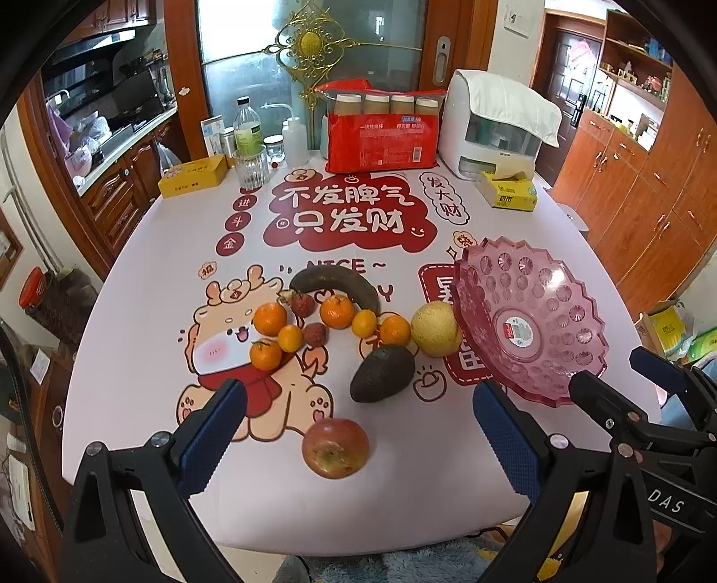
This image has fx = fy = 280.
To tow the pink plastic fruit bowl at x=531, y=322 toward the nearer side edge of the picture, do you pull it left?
no
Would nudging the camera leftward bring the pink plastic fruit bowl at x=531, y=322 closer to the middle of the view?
no
